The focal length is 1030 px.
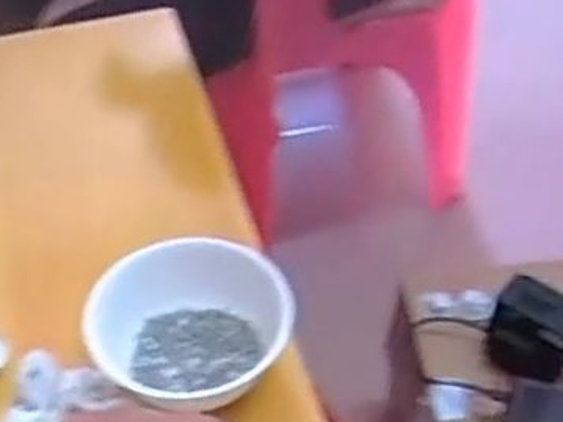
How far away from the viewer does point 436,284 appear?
3.225 ft

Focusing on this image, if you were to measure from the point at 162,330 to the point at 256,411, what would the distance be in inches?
2.99

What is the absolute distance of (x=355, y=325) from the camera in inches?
45.29

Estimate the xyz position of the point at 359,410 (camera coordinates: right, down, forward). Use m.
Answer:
(0.090, 0.229, 1.172)

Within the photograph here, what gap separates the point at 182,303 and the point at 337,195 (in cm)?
95.8

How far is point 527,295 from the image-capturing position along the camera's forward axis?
89.2 centimetres

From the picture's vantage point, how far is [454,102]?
1454 millimetres

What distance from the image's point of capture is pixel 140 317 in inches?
24.21

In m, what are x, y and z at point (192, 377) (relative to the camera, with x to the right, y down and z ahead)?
(-0.052, 0.098, 0.596)

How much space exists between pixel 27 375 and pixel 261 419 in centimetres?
13.7

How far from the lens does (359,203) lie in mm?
1599

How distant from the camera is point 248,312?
24.25 inches

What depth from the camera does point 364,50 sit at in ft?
4.08

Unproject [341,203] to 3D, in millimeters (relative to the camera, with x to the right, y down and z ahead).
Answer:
(92, -11, 1581)

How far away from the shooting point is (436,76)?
137.6 cm
